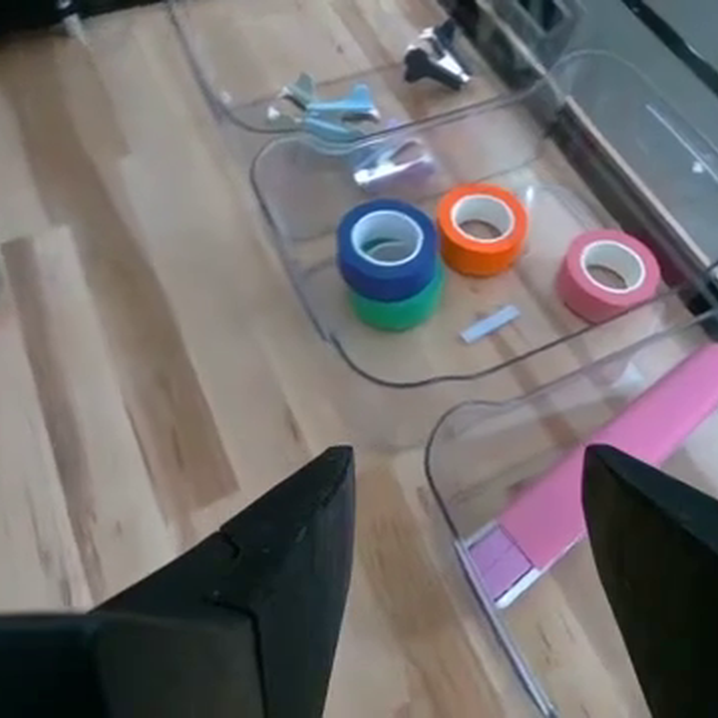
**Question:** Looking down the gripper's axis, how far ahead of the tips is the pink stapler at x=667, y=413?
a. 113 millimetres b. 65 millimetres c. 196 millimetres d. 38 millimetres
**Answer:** c

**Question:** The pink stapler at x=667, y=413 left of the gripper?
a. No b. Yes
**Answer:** a

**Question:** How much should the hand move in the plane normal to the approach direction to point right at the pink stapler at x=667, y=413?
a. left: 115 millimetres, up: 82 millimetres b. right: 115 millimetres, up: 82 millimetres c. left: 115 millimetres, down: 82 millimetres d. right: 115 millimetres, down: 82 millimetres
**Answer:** d

